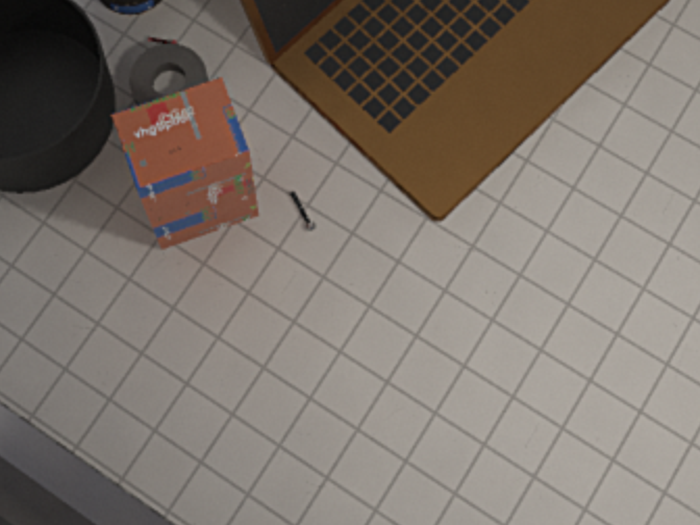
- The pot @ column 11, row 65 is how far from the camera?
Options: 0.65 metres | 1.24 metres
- 1.24 metres
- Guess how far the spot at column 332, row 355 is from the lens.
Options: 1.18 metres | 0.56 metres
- 1.18 metres
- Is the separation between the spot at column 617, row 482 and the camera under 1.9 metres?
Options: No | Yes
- Yes
